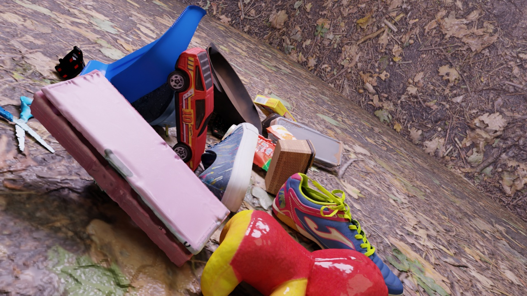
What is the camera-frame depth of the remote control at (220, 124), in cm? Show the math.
Edges: (212, 114), (229, 126)
Physical size across the line of sight ≈ 4.6 cm
Apparent size = √((229 - 212)² + (126 - 114)²) = 21 px
Focal length ≈ 380 px
Depth = focal length × physical size / apparent size = 380 × 4.6 / 21 = 83.2 cm
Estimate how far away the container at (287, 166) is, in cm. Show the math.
Edges: (293, 140), (275, 195)
Physical size across the line of sight ≈ 10.7 cm
Apparent size = √((293 - 275)² + (195 - 140)²) = 58 px
Depth = focal length × physical size / apparent size = 380 × 10.7 / 58 = 70.1 cm
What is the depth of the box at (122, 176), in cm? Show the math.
Edges: (55, 83), (205, 244)
Physical size across the line of sight ≈ 24.4 cm
Apparent size = √((205 - 55)² + (244 - 83)²) = 220 px
Depth = focal length × physical size / apparent size = 380 × 24.4 / 220 = 42.1 cm
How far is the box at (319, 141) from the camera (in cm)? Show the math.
Edges: (270, 125), (341, 157)
Physical size across the line of sight ≈ 20.0 cm
Apparent size = √((341 - 270)² + (157 - 125)²) = 78 px
Depth = focal length × physical size / apparent size = 380 × 20.0 / 78 = 97.4 cm
